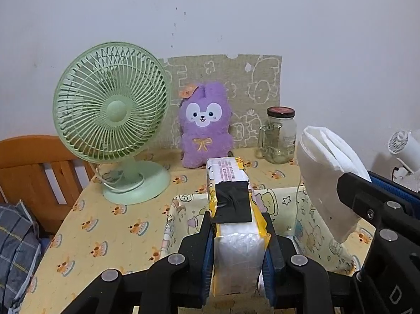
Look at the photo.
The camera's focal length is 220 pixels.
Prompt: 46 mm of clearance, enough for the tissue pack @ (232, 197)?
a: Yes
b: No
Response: a

